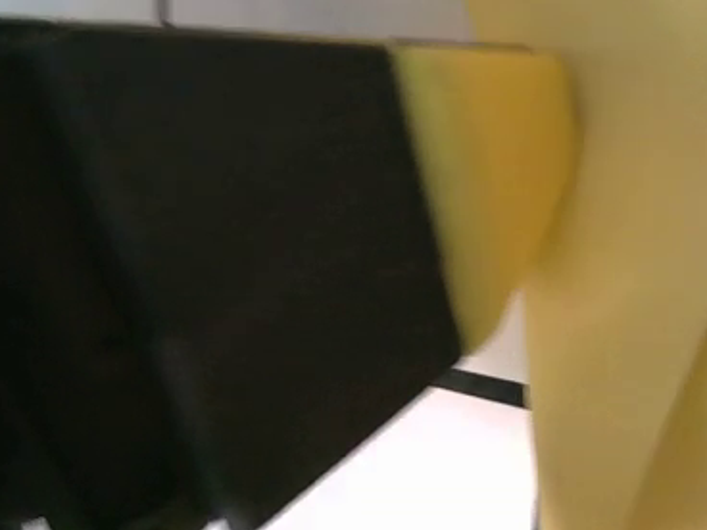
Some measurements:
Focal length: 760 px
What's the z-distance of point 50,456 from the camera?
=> 0.075 metres.
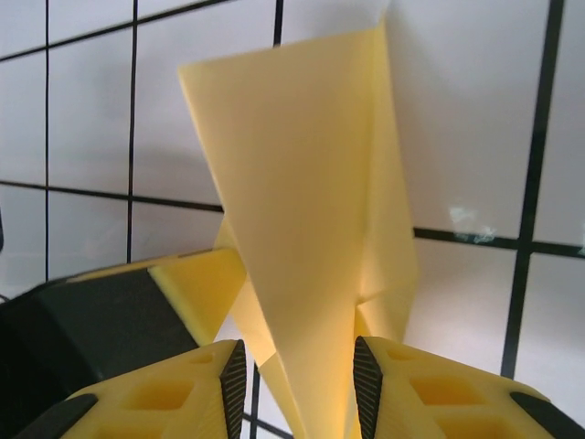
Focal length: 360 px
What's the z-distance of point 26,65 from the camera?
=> 0.272 metres.
